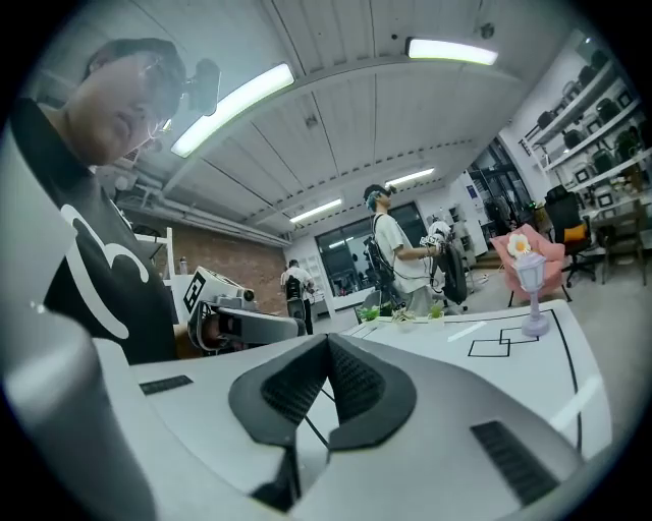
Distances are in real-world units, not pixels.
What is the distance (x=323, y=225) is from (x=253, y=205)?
8.052 ft

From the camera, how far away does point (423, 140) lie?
89.39 inches

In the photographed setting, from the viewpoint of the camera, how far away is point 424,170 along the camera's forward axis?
108.56 inches

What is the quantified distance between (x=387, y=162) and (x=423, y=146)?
34.05 inches

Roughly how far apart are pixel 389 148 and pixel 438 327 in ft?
10.308

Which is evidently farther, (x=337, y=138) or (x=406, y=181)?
(x=406, y=181)

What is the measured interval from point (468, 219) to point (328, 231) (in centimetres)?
441.0

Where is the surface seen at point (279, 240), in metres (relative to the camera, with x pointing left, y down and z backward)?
(1.413, -0.552, -4.417)

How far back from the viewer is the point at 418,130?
1.999 meters

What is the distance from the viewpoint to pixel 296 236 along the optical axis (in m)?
5.039

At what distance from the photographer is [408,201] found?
445.6 cm

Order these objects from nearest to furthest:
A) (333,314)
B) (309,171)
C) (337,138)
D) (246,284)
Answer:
(337,138) → (309,171) → (246,284) → (333,314)

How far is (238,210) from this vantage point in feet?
9.592

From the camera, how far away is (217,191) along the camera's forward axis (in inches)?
84.97

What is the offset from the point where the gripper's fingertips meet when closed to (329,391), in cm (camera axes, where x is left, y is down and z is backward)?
(-1.3, 29.2, -22.1)

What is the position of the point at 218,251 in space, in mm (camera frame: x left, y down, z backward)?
(2101, -143, -2602)

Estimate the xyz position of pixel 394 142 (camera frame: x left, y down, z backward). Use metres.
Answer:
(-1.226, -2.119, -2.263)

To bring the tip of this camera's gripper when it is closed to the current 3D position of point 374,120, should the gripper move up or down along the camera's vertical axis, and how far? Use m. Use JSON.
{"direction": "up", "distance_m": 2.078}

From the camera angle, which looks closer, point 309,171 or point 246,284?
point 309,171

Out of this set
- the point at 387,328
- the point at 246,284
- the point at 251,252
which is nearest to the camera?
the point at 387,328

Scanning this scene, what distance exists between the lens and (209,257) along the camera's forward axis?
7.720ft

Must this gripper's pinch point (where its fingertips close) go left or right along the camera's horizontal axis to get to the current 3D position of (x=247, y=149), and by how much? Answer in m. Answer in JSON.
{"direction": "left", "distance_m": 1.071}

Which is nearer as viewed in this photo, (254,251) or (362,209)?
(254,251)

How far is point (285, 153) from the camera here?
198.1 centimetres

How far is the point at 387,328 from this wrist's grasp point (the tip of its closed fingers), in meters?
0.614

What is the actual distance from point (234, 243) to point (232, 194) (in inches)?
45.22

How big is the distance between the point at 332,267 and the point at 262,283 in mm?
2259
